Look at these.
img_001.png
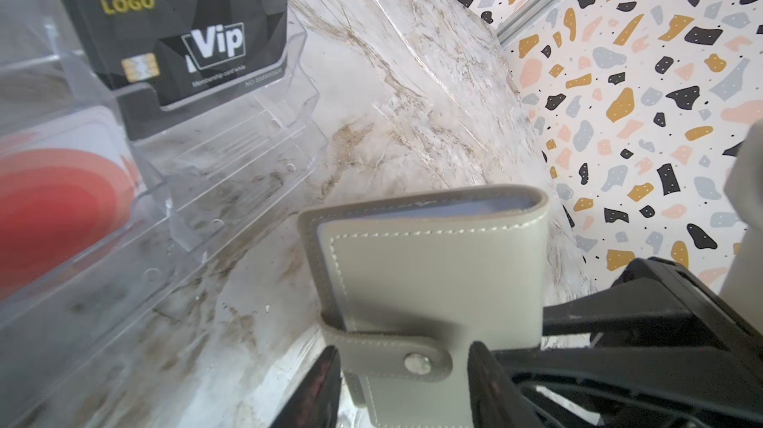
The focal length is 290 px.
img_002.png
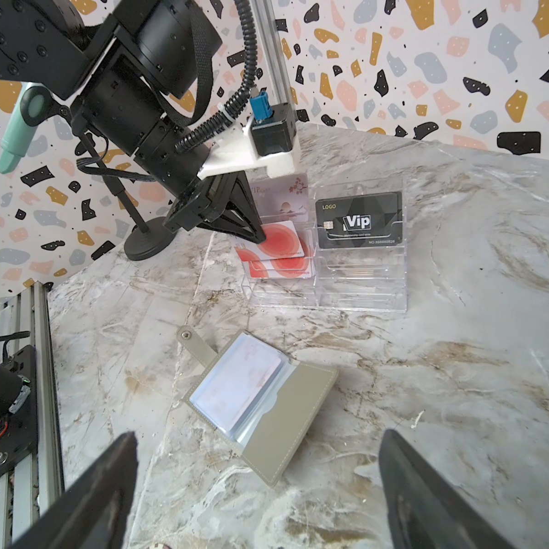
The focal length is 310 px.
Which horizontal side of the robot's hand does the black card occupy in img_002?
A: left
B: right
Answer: B: right
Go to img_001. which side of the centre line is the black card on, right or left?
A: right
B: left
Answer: B: left
